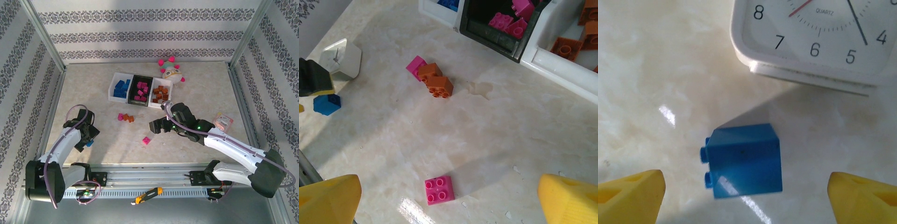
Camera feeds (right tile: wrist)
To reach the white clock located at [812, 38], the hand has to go right.
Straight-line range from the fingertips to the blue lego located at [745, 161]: 10 mm.
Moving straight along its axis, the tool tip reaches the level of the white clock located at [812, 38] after 26 mm.
